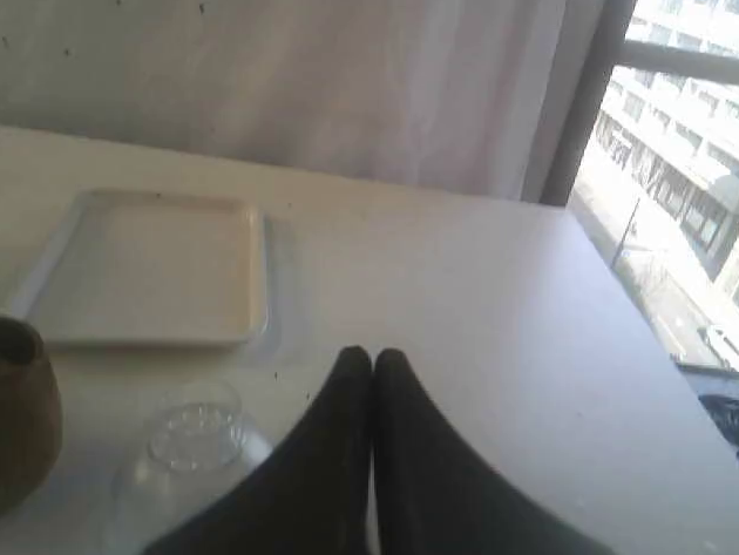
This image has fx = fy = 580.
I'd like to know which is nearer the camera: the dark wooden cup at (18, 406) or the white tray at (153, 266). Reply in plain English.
The dark wooden cup is closer.
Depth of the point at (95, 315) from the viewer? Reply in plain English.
The point at (95, 315) sits about 432 mm away.
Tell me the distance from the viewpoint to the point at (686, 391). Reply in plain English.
It's about 459 mm away.
